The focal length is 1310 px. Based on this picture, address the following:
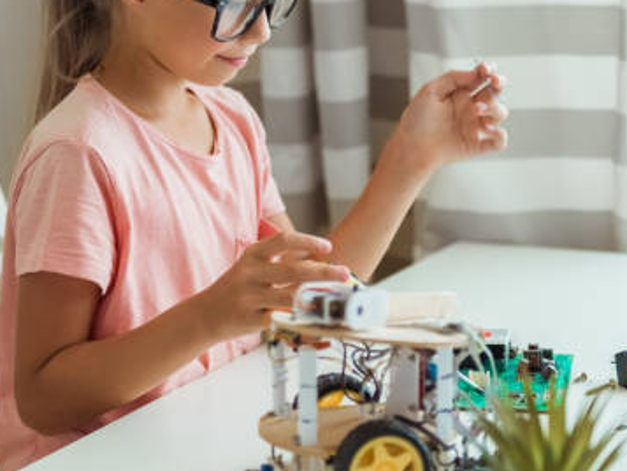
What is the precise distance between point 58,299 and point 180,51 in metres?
0.27

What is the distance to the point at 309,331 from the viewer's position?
0.91 meters

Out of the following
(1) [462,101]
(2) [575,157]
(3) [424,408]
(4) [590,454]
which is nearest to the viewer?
(4) [590,454]

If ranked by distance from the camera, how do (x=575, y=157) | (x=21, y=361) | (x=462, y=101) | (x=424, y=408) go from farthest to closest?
(x=575, y=157) > (x=462, y=101) > (x=21, y=361) > (x=424, y=408)

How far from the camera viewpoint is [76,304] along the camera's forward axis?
1.21m

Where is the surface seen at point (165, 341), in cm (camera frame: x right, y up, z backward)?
(-13, -9, -114)

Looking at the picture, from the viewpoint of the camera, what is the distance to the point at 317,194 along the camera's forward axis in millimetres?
2023

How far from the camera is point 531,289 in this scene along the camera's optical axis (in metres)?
1.57

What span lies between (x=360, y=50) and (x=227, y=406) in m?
0.84

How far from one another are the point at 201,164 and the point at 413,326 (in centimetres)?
50

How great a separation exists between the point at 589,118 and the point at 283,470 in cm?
92

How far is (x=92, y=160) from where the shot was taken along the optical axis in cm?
125

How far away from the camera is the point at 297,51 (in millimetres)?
1934

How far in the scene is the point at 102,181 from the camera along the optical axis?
1257 mm

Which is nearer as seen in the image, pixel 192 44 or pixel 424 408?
pixel 424 408

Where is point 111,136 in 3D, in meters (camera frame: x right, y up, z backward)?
(-0.20, 0.10, -1.28)

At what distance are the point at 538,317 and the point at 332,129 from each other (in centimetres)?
57

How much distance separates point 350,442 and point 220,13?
0.47 meters

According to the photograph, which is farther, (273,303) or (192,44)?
(192,44)

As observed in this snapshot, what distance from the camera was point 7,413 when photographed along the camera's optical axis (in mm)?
1329

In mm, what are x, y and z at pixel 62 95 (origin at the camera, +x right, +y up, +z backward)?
(-264, 147, -1374)

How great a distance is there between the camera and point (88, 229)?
1.22m

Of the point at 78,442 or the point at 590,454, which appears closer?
the point at 590,454
